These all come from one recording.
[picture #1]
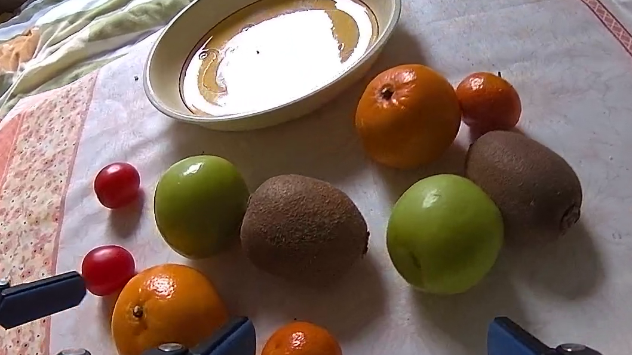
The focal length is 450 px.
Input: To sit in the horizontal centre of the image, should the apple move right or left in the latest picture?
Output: Right
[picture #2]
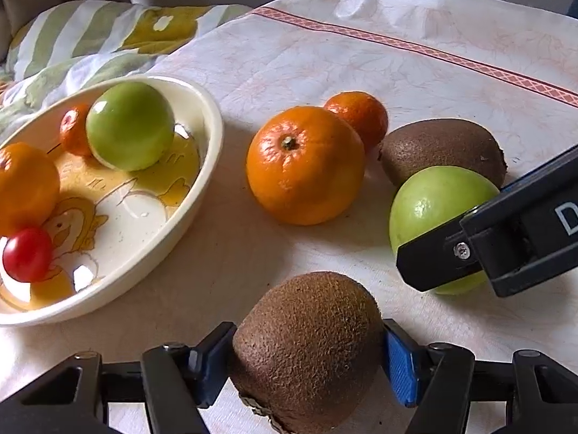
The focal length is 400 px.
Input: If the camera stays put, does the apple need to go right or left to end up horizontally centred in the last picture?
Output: Left
